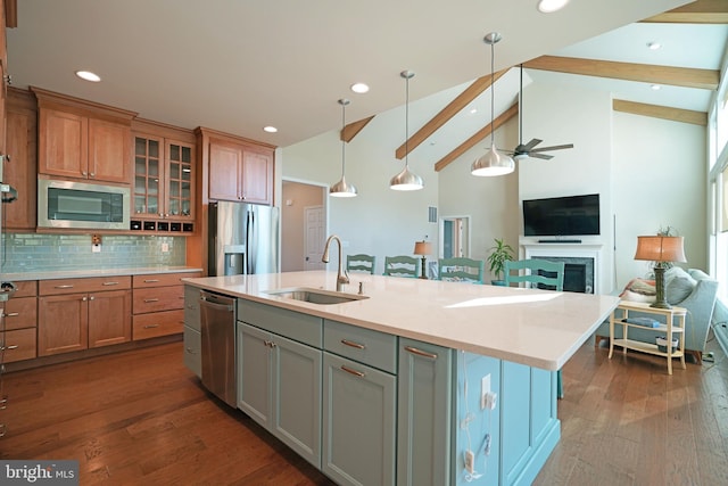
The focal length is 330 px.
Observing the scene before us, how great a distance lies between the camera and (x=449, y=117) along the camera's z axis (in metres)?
6.51

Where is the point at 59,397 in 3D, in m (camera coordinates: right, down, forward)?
(-2.28, 1.16, 2.49)

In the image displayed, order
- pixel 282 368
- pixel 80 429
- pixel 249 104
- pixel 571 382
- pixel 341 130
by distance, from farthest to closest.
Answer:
pixel 341 130
pixel 249 104
pixel 571 382
pixel 80 429
pixel 282 368

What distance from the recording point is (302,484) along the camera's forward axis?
5.28 ft

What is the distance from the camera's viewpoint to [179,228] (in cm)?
415

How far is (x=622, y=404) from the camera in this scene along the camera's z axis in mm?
2422

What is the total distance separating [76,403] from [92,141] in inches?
99.5

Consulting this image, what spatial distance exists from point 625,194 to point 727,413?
15.7ft

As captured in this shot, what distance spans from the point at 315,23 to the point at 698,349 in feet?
14.7

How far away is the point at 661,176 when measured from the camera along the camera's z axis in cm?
568

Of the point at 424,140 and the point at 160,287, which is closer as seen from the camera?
the point at 160,287

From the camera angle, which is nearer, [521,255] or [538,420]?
[538,420]

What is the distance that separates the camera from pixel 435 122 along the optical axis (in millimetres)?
6738

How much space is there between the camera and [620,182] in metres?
6.02

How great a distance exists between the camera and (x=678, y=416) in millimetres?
2256

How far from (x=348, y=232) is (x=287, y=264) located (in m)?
1.82

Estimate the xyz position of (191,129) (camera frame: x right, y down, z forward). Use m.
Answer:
(-2.14, -1.41, 4.14)

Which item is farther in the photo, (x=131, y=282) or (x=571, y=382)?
(x=131, y=282)

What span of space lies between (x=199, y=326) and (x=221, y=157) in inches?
100

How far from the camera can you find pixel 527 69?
6.04m

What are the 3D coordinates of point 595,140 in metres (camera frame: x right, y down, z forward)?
(4.12, -1.82, 5.93)

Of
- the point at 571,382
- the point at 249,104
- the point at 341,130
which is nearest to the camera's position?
the point at 571,382

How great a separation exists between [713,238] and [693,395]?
11.8 feet
